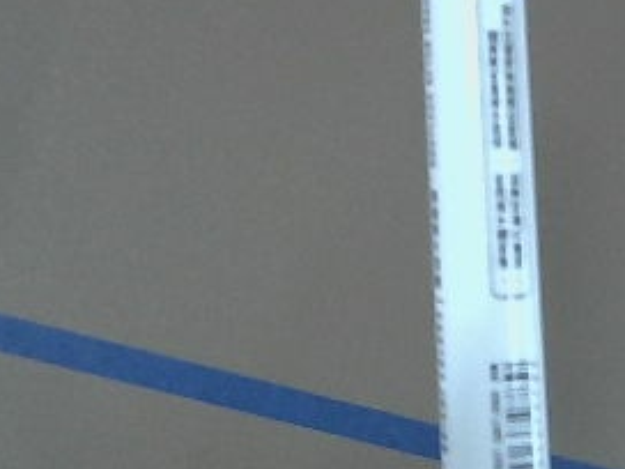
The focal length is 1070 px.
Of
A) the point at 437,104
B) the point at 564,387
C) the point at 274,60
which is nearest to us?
the point at 437,104

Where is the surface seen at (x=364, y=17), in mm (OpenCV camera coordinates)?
(13, -54, 264)

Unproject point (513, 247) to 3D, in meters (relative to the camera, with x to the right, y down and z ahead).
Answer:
(0.026, 0.002, 0.136)

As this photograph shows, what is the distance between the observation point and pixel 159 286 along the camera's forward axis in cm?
29.1

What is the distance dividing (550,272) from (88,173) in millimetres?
124

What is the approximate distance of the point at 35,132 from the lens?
0.278 m

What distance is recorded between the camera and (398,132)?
0.274m

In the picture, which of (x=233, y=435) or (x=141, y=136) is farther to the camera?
(x=233, y=435)

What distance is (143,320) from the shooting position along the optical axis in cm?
29.4

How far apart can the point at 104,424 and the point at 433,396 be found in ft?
0.298

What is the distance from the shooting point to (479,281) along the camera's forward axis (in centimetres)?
13.6

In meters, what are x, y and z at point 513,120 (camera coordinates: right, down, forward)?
(0.026, -0.015, 0.137)

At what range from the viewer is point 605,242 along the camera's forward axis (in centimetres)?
28.2

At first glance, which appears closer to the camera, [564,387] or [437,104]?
[437,104]

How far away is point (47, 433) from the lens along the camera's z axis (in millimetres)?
307

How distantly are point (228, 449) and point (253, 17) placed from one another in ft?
0.401

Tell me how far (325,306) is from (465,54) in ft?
0.531

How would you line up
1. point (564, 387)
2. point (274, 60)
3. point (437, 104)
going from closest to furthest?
point (437, 104), point (274, 60), point (564, 387)

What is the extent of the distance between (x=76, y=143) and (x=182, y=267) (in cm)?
4.2

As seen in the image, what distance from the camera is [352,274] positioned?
0.288 meters

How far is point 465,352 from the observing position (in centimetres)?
13.7

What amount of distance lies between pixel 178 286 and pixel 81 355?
0.033 m
